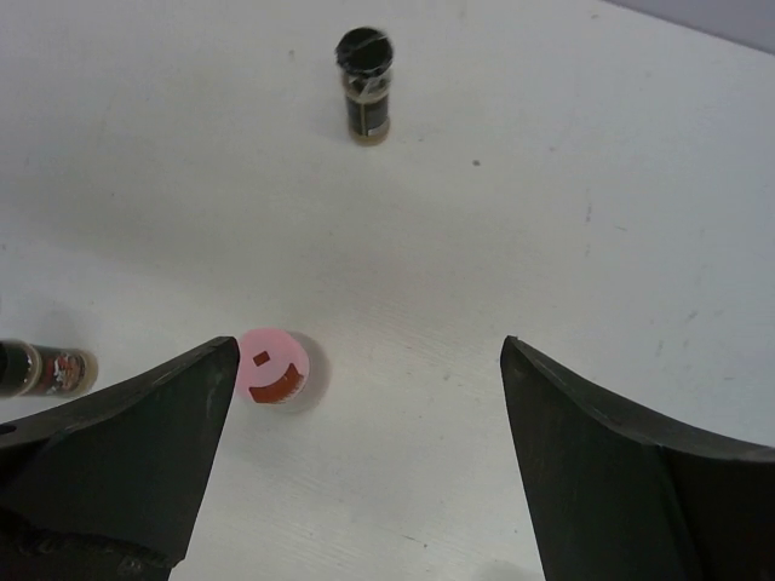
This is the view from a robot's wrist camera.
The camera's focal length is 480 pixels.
Is the breadth of the black cap at 365,49 smaller than 6.6 cm?
yes
camera to the black cap at 365,49 distance pls
Answer in centimetres. Roughly is fine. Just the number.
34
